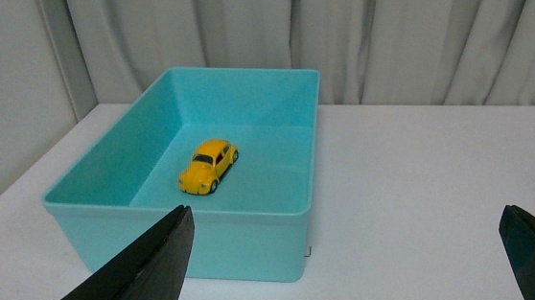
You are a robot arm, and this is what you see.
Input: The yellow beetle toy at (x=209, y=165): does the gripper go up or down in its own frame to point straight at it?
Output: down
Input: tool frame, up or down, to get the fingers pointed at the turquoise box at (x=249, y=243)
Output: down
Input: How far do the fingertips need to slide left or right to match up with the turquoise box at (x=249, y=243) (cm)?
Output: left by 5.9 cm
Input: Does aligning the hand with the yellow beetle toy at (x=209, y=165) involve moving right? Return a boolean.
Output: false
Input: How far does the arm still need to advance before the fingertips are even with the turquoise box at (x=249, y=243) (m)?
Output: roughly 0.165 m
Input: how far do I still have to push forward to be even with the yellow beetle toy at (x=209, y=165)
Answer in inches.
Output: roughly 12.3 in
